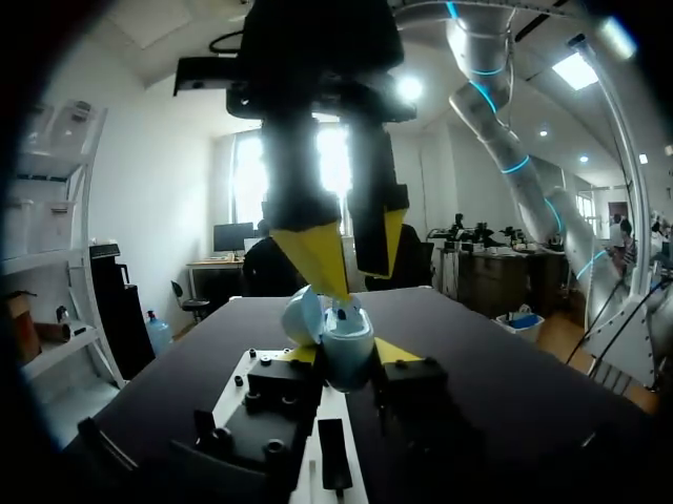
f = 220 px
Between point (403, 324) and point (237, 100), which is further from where the shot was taken?
Point (403, 324)
Give the depth of the case at (345, 338) relative to the camera.
0.092 m
How distant is the case at (345, 338) from point (457, 352)?
0.302 m
Work out how far point (447, 224) is from point (403, 324).
2.788 m
Is point (457, 352) nearer to the camera than point (447, 224), or the other way round?
Point (457, 352)
Give the depth of point (426, 98) relative to the camera.
1.979 m
How far do you reckon point (181, 208) is from point (426, 98)?
3.088 m
Is point (205, 175) nearer to the camera than point (181, 208), or the other way round?
Point (181, 208)
